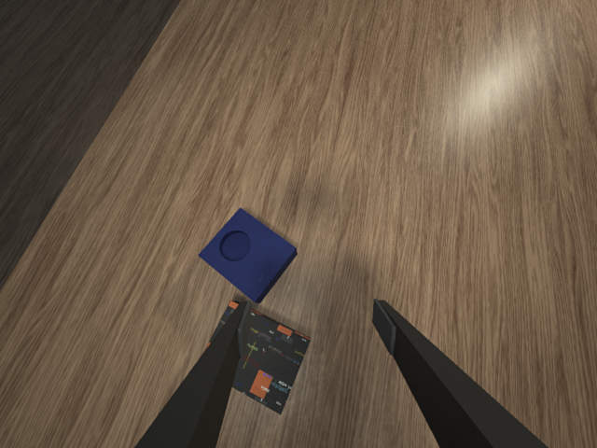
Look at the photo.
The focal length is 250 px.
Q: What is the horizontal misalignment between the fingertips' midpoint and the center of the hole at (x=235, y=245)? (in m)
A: roughly 0.105 meters
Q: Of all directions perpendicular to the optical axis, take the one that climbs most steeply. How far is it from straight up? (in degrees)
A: roughly 70°
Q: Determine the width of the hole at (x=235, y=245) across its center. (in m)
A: roughly 0.035 meters
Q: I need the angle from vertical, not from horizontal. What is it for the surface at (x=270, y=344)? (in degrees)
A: roughly 90°
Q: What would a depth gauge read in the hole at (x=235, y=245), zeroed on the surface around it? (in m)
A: roughly 0.010 meters
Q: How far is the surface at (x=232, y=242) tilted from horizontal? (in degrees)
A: roughly 1°
